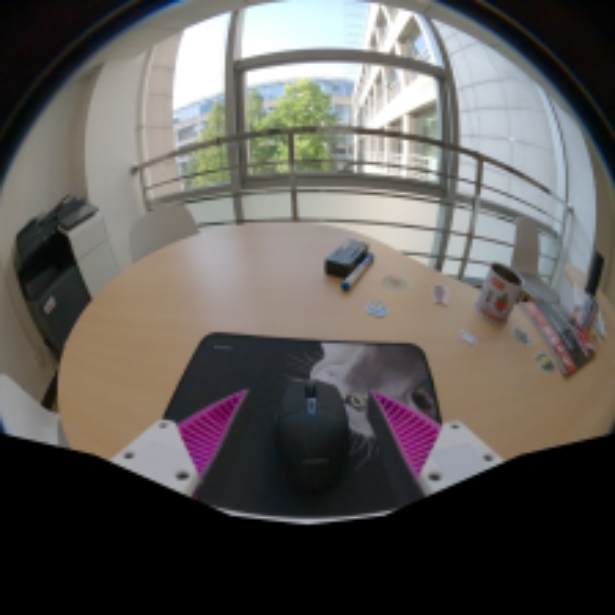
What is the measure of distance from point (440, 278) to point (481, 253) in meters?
1.60

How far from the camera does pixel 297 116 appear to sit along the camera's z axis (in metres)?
1.19

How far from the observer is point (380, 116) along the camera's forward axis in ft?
3.70

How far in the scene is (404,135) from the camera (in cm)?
114.0

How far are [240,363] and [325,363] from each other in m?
0.10

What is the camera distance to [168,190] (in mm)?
1570

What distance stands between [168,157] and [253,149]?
0.72 meters

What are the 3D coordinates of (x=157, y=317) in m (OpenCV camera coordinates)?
(-0.264, 0.018, 0.364)

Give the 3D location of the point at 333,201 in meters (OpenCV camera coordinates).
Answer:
(0.174, -0.710, 1.515)

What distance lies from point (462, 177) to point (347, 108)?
0.92 metres

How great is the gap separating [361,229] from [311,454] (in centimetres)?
164.0

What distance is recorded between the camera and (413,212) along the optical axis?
1489 millimetres

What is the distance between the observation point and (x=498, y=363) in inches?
10.00

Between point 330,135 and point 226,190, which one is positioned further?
point 226,190

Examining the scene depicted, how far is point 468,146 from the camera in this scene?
1.10 metres

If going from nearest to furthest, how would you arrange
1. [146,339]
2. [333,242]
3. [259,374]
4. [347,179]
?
[259,374] → [146,339] → [333,242] → [347,179]

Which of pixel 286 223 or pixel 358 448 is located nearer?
pixel 358 448

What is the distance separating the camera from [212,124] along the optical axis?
1.27 meters

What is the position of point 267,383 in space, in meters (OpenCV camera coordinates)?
(-0.045, 0.086, 0.259)

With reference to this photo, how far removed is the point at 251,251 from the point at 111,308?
0.37m

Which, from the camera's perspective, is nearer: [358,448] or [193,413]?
[358,448]

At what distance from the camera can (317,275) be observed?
452 millimetres

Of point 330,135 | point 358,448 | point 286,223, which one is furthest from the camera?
point 330,135
